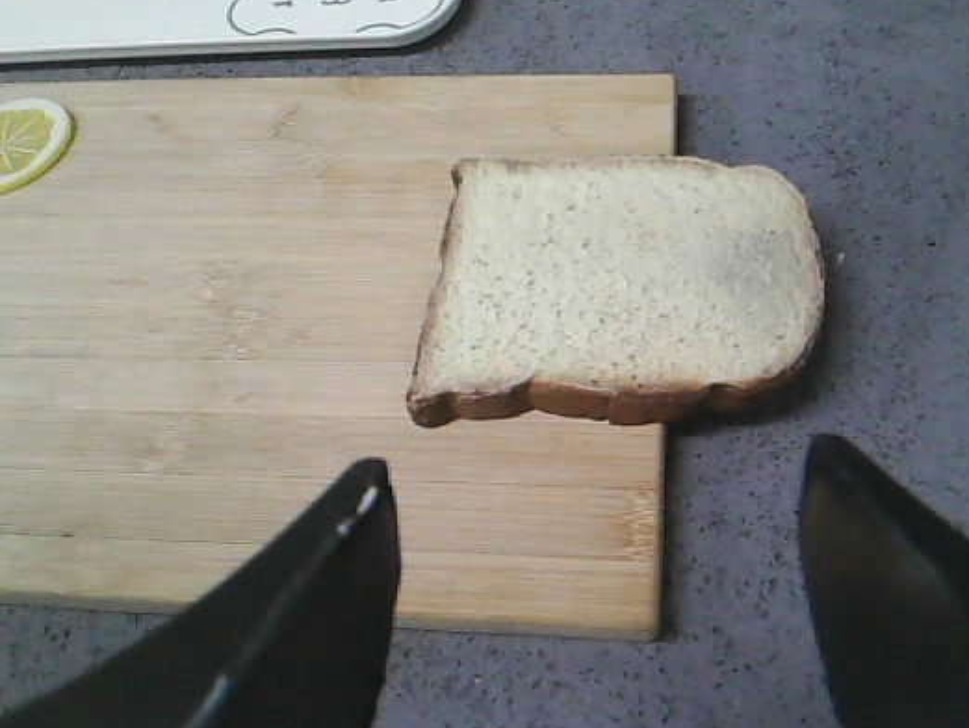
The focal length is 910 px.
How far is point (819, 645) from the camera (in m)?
0.110
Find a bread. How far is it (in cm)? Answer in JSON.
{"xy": [628, 288], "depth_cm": 31.9}
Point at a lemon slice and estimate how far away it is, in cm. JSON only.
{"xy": [34, 125], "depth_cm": 41.3}
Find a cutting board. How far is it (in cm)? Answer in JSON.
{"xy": [219, 264], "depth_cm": 36.2}
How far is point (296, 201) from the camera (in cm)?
37.9
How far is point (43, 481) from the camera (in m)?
0.312
